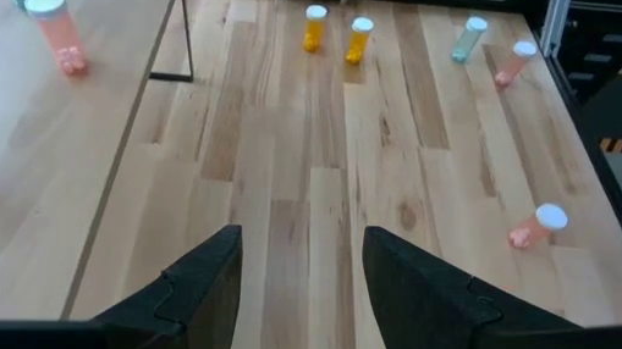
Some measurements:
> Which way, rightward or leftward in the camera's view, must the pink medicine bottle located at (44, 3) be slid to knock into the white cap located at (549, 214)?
rightward
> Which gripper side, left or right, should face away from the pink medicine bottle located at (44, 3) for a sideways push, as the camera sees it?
right
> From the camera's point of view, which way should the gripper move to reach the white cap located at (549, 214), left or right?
right
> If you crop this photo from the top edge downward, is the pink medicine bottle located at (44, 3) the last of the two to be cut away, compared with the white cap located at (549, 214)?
no
